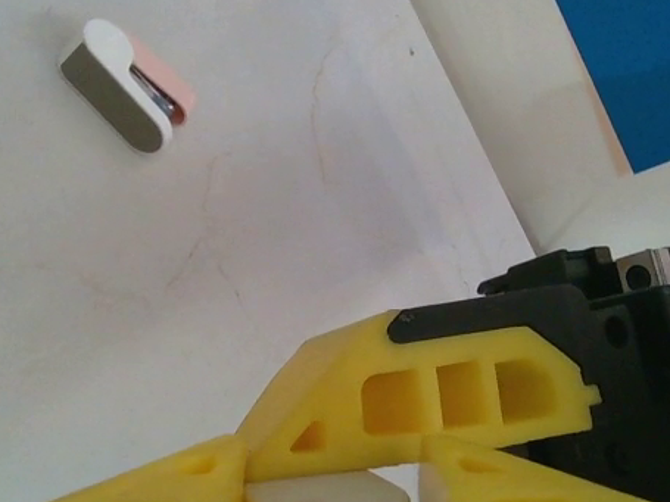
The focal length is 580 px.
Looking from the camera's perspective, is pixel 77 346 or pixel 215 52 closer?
pixel 77 346

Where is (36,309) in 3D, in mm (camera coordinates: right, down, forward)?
(-123, 24, 236)

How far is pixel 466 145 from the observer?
64.0cm

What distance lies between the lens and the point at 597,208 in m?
0.695

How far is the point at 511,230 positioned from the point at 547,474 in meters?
0.617

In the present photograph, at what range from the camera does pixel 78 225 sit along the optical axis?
0.859ft

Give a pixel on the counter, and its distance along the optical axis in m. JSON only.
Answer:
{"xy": [5, 339], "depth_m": 0.223}

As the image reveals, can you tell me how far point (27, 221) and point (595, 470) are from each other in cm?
23.1

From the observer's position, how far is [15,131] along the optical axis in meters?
0.253

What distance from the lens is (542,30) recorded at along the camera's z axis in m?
0.649

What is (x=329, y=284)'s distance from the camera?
38.4 centimetres

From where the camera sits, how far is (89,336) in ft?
0.818

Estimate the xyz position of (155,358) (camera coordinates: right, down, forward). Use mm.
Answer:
(-84, 50, 270)

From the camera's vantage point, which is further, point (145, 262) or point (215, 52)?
point (215, 52)

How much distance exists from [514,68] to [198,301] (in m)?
0.529

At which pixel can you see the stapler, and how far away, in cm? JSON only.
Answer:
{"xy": [121, 87], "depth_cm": 27.3}

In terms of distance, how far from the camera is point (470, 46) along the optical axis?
692mm

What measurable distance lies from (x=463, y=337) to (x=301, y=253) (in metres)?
0.274

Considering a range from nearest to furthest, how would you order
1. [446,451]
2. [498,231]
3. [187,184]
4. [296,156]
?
[446,451]
[187,184]
[296,156]
[498,231]
